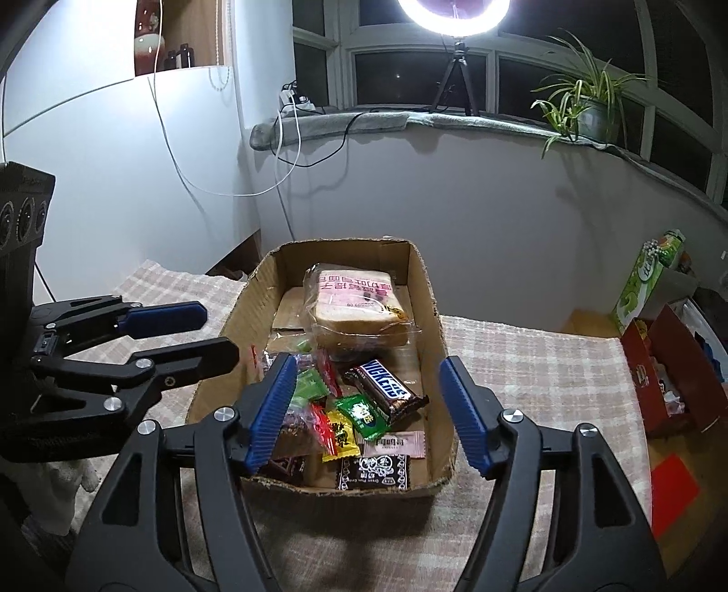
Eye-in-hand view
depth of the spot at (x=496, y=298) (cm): 68.3
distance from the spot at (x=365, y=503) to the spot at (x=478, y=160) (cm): 59.5
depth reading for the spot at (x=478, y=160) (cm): 51.0
